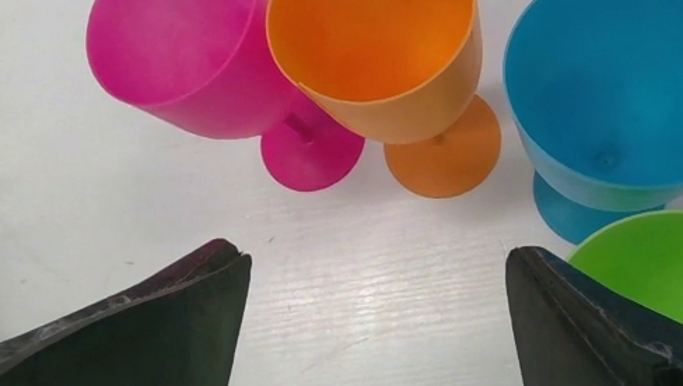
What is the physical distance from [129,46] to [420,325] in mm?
219

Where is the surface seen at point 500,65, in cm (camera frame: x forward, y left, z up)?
(38.1, -10.3, 8.2)

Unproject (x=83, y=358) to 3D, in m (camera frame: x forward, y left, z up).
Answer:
(0.079, 0.032, -0.021)

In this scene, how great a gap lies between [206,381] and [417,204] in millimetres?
269

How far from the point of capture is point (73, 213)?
0.460 m

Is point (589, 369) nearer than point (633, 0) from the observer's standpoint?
Yes

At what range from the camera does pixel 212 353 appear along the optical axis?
0.403 feet

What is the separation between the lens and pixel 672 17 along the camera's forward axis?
0.212 m

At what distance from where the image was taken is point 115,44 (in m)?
0.280

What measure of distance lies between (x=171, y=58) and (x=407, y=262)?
7.04 inches

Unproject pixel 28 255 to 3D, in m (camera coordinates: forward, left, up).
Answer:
(0.463, 0.231, -0.046)

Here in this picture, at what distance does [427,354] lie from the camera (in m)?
0.353

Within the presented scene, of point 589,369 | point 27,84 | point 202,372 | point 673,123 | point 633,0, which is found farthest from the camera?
point 27,84

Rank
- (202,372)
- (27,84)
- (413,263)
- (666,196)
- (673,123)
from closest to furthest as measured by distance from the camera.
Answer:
(202,372)
(666,196)
(673,123)
(413,263)
(27,84)

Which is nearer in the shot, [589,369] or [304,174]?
[589,369]

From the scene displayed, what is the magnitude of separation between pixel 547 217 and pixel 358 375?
0.146m

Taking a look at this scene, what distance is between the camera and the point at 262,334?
0.389 meters

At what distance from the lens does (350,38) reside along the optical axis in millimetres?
286

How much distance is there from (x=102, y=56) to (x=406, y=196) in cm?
19.2

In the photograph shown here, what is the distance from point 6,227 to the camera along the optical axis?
476 mm

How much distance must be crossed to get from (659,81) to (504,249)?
0.457 ft

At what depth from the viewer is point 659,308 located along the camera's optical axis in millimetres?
222

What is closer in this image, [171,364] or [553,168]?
[171,364]
